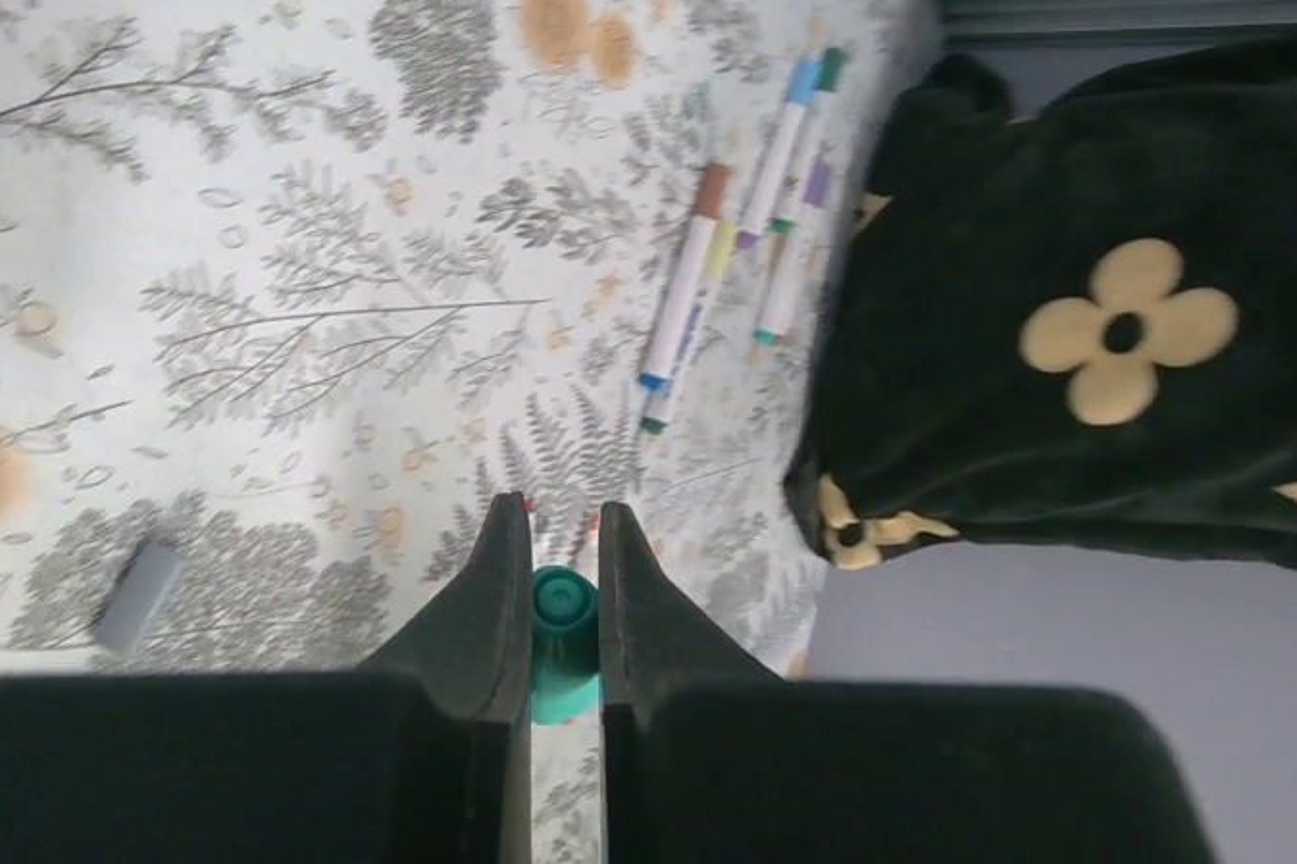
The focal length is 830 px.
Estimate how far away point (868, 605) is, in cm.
80.0
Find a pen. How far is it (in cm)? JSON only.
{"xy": [716, 176], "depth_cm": 42.8}
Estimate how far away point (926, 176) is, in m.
0.577
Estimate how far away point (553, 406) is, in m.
0.369
